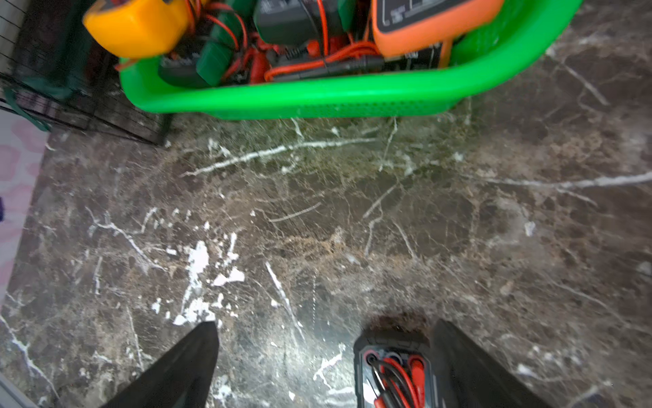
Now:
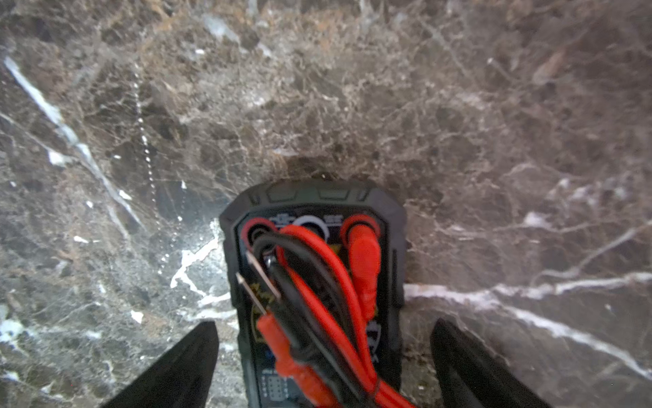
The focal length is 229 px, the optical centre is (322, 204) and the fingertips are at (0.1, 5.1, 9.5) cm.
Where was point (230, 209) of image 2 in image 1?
[357, 343]
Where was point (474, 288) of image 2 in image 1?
out of view
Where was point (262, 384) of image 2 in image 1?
out of view
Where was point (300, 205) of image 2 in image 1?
[390, 347]
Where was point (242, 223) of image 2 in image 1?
[364, 352]
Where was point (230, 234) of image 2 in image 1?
[358, 356]
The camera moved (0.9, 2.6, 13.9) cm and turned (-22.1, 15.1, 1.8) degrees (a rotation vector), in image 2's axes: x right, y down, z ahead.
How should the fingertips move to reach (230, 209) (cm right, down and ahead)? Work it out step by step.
In image 1: (357, 343)
Lens distortion: small
Without the rotation = (357, 343) rotated by (22.1, -15.1, -1.8) degrees = (297, 240)
Disparity in x = 297 - 230 = 67 px
Pixels from centre = 297 - 322 = -25 px
Depth = (focal length · move right - pixels from centre · move ahead) / disparity = (229 · 0.9 - (-25) · 13.9) / 67 = (206.1 - (-347.5)) / 67 = 553.6 / 67 = 8.3 cm
Right of the camera = (x - centre x) · depth / focal length = (230 - 322) · 8.3 / 229 = -3.3 cm
Down from the camera = (y - centre y) · depth / focal length = (209 - 204) · 8.3 / 229 = 0.2 cm
Offset = (right, down, depth) - fingertips = (-3.3, 0.2, 8.3) - (0.1, 5.1, 9.5) = (-3.4, -4.9, -1.2) cm
Is that point where the fingertips would close? no
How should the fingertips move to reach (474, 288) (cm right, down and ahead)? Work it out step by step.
In image 1: out of view, so can't triangulate
Depth ≈ 10.8 cm
Right of the camera ≈ 7.2 cm
Down from the camera ≈ 3.7 cm
Offset = (right, down, depth) - fingertips = (7.2, 3.7, 10.8) - (0.1, 5.1, 9.5) = (7.1, -1.4, 1.3) cm
Is that point where the fingertips would close? no
